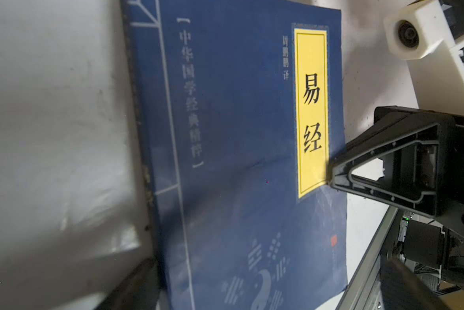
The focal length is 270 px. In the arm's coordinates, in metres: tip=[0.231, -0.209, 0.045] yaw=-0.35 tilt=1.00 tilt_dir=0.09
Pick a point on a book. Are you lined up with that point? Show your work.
Book: pixel (233, 134)
Where the gripper would land, going straight down: (214, 247)
Gap right in the picture ≈ 0.010 m
Gap up in the picture ≈ 0.043 m
Picture right, in the arm's axes = (cos(yaw), sin(yaw)) = (cos(-0.35), sin(-0.35)) = (0.939, -0.343)
Picture up, in the arm's axes = (-sin(yaw), cos(yaw)) = (0.343, 0.939)
Move = gap right · picture right + gap up · picture up = 0.010 · (0.939, -0.343) + 0.043 · (0.343, 0.939) = (0.024, 0.037) m
New position = tip + move = (0.231, -0.209) + (0.024, 0.037) = (0.255, -0.172) m
Distance to move = √(0.024² + 0.037²) = 0.044 m
Lined up (within 0.02 m)? 0.044 ≥ 0.02, so no
